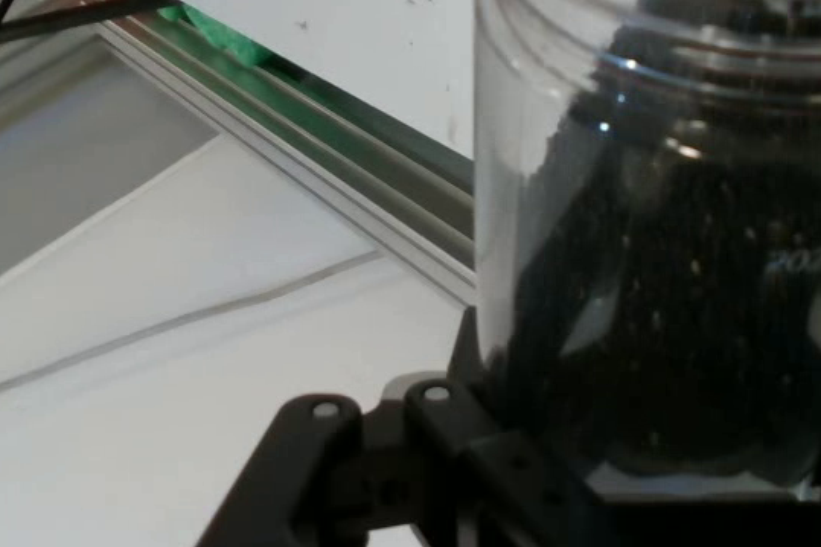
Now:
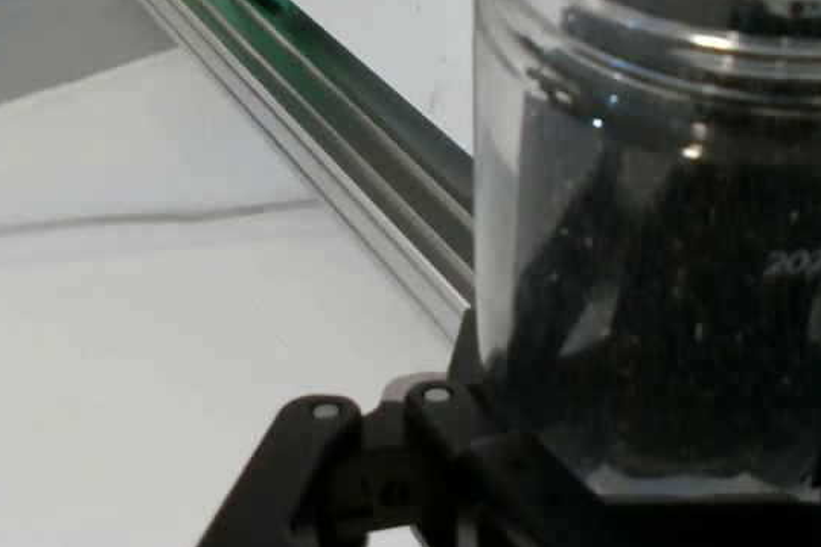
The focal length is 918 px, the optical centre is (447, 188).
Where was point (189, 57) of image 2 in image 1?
[232, 141]
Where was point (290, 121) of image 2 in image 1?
[334, 180]
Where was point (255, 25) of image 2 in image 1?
[283, 95]
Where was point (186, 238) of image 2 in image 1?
[263, 317]
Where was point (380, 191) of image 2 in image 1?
[433, 229]
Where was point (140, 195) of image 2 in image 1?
[212, 285]
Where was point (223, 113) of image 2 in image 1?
[273, 187]
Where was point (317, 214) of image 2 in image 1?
[381, 264]
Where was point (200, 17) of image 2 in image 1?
[230, 100]
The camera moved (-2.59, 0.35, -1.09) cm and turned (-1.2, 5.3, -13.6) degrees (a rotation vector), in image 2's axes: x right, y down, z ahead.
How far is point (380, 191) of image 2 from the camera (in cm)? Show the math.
In image 1: (433, 229)
Lens distortion: small
Without the rotation = (433, 229) rotated by (1.2, -5.3, 13.6) degrees = (341, 196)
Shift in x = 341 − 380 = -39 px
Pixels from centre = 341 − 447 = -106 px
Depth = (focal length × move right − pixels from centre × move ahead) / shift = (918 × (-2.59) − (-106) × (-1.09)) / (-39) = (-2377.62 − 115.54) / (-39) = -2493.16 / (-39) = 63.9 cm
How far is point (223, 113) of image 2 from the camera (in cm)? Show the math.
In image 1: (273, 187)
Lens distortion: small
Without the rotation = (273, 187) rotated by (1.2, -5.3, 13.6) degrees = (191, 116)
Shift in x = 191 − 223 = -32 px
Pixels from centre = 191 − 447 = -256 px
Depth = (focal length × move right − pixels from centre × move ahead) / shift = (918 × (-2.59) − (-256) × (-1.09)) / (-32) = (-2377.62 − 279.04) / (-32) = -2656.66 / (-32) = 83.0 cm
